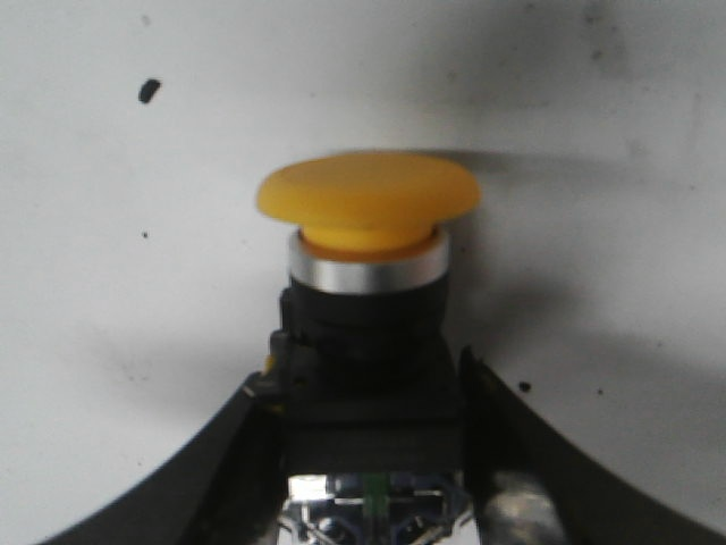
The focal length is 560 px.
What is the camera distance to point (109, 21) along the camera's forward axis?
0.396ft

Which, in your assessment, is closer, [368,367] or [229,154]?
[368,367]

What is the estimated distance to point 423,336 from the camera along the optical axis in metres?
0.101

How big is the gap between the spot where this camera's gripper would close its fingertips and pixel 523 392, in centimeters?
3.9

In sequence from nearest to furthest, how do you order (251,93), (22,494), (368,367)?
(368,367)
(251,93)
(22,494)

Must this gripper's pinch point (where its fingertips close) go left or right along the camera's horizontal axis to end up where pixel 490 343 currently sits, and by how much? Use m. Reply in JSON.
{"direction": "right", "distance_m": 0.027}

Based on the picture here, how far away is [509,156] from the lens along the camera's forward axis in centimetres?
11.7

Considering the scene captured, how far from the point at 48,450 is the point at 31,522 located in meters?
0.030

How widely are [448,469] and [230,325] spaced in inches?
2.56

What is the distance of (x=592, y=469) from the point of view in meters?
0.076

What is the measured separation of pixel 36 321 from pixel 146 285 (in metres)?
0.034

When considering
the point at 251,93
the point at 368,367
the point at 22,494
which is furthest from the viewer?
the point at 22,494

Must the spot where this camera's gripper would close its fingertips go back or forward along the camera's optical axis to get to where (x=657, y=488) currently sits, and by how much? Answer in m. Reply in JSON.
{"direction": "forward", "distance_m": 0.019}

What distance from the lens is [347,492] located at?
107mm

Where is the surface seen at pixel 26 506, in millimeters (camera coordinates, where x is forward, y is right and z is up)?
(168, -100, -74)

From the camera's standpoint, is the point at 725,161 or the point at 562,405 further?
the point at 562,405

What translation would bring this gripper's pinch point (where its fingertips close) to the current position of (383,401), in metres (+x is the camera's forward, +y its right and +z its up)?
(-0.019, 0.001, 0.007)

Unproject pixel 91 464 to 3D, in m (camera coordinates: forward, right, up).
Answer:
(0.159, -0.076, -0.058)

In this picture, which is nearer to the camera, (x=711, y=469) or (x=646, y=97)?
(x=646, y=97)

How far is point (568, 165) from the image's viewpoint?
4.55 inches

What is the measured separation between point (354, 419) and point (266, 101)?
0.069 m

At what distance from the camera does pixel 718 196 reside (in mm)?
113

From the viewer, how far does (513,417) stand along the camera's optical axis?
0.090 m

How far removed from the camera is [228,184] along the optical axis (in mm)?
128

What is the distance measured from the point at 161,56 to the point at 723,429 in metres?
0.150

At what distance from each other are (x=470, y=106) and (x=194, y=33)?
0.060m

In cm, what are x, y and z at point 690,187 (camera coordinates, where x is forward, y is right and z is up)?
(11.3, 6.7, 1.4)
